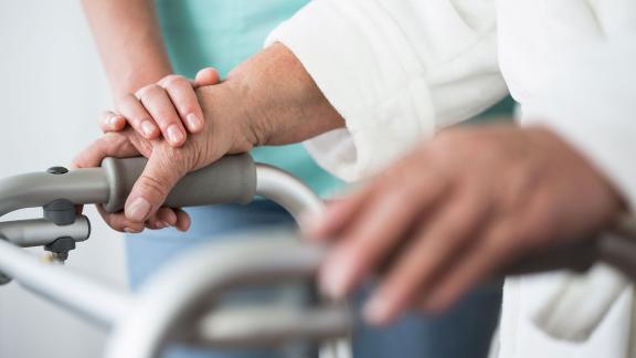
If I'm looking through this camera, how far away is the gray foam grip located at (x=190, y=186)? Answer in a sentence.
The gray foam grip located at (x=190, y=186) has a depth from the camera of 101 centimetres.
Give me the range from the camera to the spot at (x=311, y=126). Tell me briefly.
The spot at (x=311, y=126) is at a depth of 115 centimetres.
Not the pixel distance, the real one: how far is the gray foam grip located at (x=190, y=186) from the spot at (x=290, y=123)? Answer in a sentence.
Measured in 3D, the distance from the gray foam grip located at (x=190, y=186) to the spot at (x=290, y=123) is 16 centimetres.
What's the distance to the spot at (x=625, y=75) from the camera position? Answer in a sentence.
Measured from the camera, the spot at (x=625, y=75) is 62 centimetres away.
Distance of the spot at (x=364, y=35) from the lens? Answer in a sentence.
The distance between the lens and the spot at (x=364, y=35) is 114 centimetres.
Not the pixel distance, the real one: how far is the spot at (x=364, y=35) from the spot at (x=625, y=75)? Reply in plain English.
Straight-line distance, the spot at (x=364, y=35) to the spot at (x=625, y=75): 53 centimetres.
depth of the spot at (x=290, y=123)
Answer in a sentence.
Looking through the camera, the spot at (x=290, y=123) is about 113 centimetres away.
